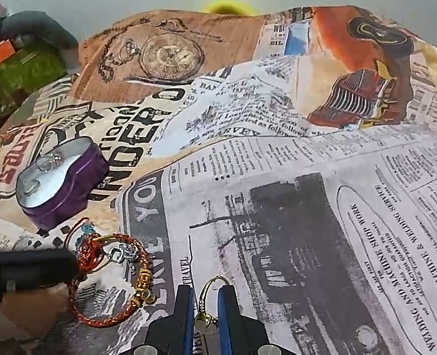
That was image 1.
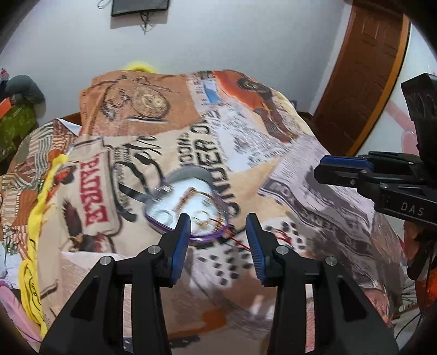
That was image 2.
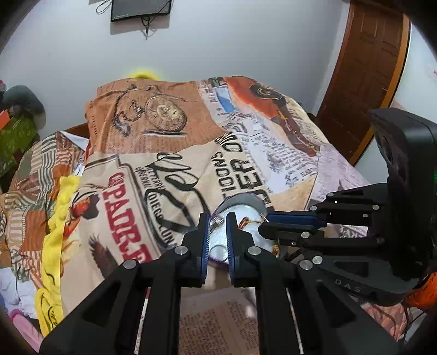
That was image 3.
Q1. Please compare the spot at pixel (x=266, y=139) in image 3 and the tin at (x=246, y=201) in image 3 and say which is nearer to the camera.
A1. That would be the tin at (x=246, y=201) in image 3.

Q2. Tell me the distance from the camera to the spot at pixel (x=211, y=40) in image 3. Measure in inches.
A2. 37.8 inches.

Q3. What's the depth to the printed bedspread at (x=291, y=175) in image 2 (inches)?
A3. It's about 9.6 inches away.

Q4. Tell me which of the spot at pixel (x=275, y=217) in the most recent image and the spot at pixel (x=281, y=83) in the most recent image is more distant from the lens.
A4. The more distant is the spot at pixel (x=281, y=83) in the most recent image.

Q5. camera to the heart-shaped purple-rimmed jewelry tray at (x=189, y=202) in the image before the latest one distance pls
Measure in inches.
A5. Roughly 8.0 inches from the viewpoint.

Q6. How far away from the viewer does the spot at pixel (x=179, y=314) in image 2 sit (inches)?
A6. 4.8 inches.

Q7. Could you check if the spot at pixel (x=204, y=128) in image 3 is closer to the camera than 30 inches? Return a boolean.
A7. true

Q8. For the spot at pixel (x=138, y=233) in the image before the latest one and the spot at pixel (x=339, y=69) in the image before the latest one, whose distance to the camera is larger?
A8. The more distant is the spot at pixel (x=339, y=69) in the image before the latest one.

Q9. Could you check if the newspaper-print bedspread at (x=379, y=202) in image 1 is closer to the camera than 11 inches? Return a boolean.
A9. true

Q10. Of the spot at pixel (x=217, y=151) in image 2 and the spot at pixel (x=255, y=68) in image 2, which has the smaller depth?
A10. The spot at pixel (x=217, y=151) in image 2 is closest.

